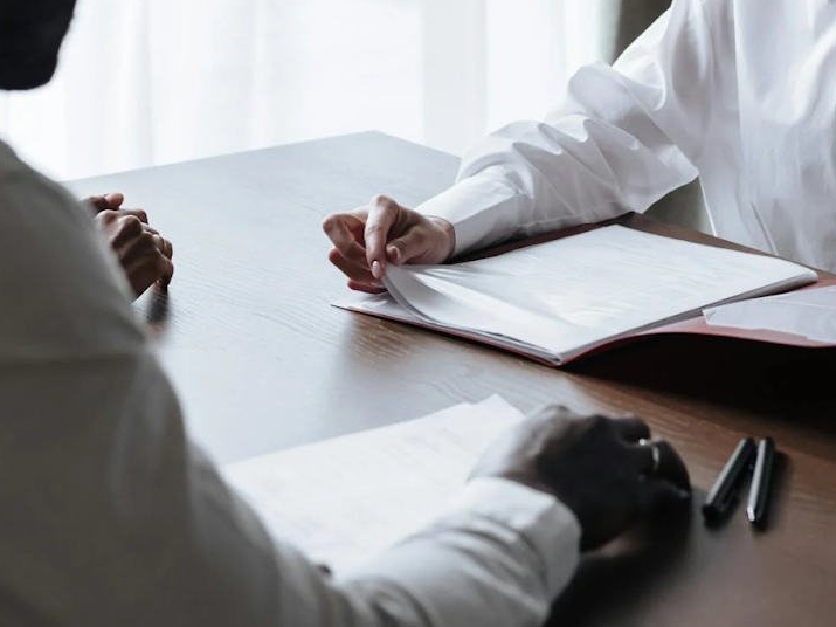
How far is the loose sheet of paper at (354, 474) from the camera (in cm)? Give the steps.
Opposite edges: (232, 487), (522, 412)
Physical span ≈ 17.1 cm
Span in the image = √((522 - 232)² + (487 - 412)²) = 300 px
Focal length ≈ 1730 px
Depth = focal length × physical span / span in the image = 1730 × 17.1 / 300 = 98.6 cm
